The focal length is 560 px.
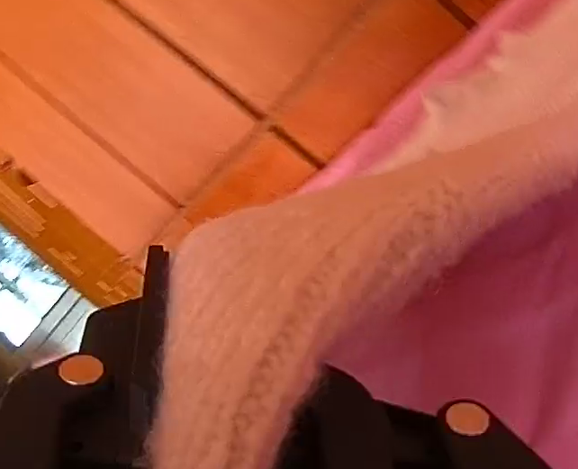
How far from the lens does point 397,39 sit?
765 mm

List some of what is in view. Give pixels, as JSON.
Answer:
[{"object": "sweater", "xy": [359, 246]}]

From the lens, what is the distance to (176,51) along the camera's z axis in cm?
92.7

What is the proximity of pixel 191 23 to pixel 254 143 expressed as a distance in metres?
0.26

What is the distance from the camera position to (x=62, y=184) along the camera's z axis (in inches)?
53.58

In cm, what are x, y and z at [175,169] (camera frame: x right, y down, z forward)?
(-24.4, -13.8, 117.1)

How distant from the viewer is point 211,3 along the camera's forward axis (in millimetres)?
833

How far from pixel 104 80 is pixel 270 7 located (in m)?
0.42

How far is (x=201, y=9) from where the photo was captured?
84.8 centimetres

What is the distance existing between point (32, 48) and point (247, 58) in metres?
0.51

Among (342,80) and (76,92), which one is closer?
(342,80)

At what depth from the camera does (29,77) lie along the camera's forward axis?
111.5 cm

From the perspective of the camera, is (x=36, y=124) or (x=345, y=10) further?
(x=36, y=124)

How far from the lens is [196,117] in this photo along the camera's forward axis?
1031mm

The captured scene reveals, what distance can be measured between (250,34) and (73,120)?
0.53m

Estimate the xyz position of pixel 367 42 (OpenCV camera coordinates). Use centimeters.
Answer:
(12.4, -27.8, 79.0)

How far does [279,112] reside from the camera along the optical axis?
959 mm
